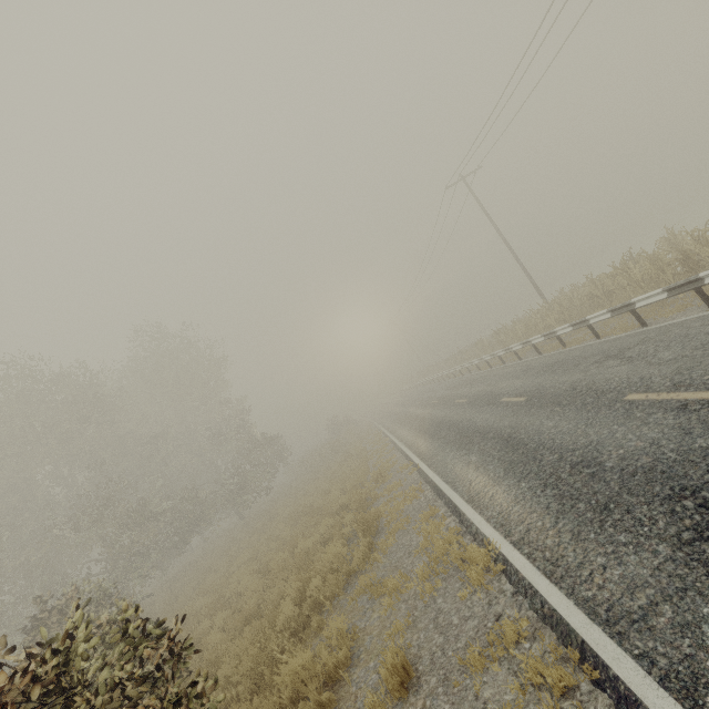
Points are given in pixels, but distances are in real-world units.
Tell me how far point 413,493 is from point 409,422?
12.5 m

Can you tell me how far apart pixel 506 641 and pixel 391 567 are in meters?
3.64

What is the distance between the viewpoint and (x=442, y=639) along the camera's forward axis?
4.50 m

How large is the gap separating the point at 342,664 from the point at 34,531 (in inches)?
1006

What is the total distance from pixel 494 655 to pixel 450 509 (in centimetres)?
399

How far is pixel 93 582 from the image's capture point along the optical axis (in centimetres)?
1708

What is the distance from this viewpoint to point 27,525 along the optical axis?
66.5 feet

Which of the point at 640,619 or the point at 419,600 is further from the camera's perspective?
the point at 419,600

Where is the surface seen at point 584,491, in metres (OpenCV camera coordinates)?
(3.24, 1.93, 4.99)

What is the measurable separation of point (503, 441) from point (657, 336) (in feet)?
15.0

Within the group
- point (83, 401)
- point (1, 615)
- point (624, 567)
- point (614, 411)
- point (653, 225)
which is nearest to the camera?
point (624, 567)

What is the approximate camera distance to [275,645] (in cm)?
655

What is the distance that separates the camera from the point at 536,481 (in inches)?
239

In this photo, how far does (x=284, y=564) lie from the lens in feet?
34.8

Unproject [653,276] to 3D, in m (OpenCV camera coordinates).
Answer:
(9.42, -2.46, 11.19)

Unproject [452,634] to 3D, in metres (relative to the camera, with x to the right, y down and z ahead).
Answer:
(1.24, 3.54, 4.48)

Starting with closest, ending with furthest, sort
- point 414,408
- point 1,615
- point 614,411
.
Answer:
point 614,411, point 1,615, point 414,408

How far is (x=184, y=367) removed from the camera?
2931 cm

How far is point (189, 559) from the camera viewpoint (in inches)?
1185

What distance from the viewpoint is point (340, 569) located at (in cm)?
788

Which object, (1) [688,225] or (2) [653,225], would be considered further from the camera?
(2) [653,225]

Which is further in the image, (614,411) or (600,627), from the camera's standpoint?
(614,411)
